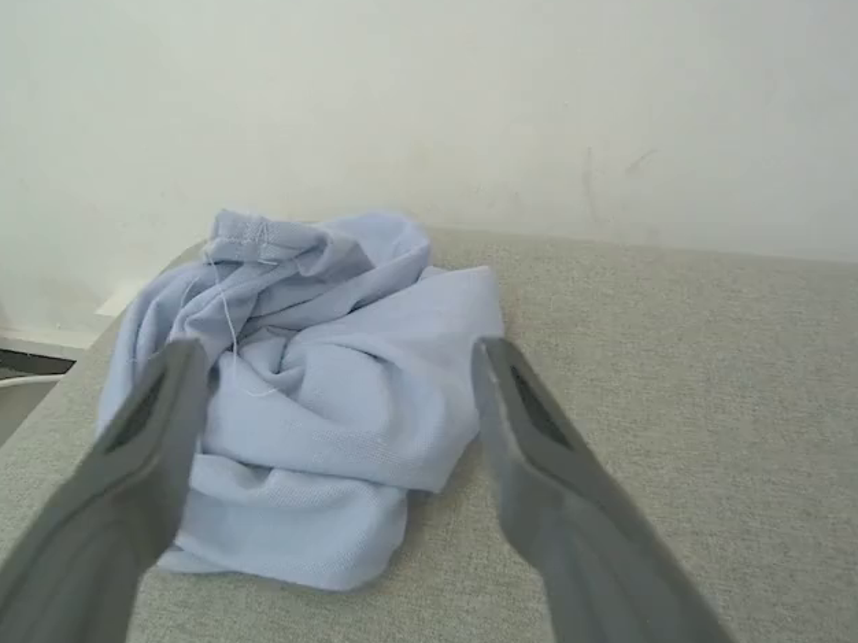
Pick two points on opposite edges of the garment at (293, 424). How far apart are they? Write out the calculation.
Actual span: about 13.5 cm
Edge pixels: (276, 579), (317, 223)
Span in pixels = sqrt((317 - 276)^2 + (579 - 223)^2) = 358 px
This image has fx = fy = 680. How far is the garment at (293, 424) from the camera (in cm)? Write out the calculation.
Distance from the camera = focal length * actual span / span in pixels = 680 * 13.5 / 358 = 25.6 cm
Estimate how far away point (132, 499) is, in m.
0.08
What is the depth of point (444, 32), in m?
0.54
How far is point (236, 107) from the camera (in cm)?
64.0
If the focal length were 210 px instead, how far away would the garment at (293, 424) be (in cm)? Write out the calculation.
Distance from the camera = focal length * actual span / span in pixels = 210 * 13.5 / 358 = 7.9 cm
